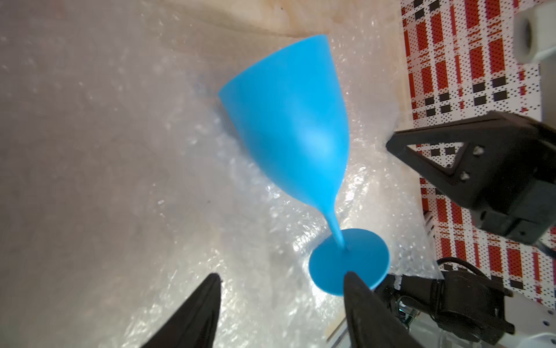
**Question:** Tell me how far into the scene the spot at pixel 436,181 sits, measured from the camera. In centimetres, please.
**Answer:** 17.9

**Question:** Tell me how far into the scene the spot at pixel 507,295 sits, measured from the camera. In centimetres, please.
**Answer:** 28.6

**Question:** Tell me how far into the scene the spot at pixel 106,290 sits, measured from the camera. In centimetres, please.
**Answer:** 12.4

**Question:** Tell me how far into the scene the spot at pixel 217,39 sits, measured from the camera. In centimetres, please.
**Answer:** 17.8

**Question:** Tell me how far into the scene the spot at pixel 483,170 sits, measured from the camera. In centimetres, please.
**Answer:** 15.4

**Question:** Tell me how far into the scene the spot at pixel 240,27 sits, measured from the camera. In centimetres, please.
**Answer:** 19.5

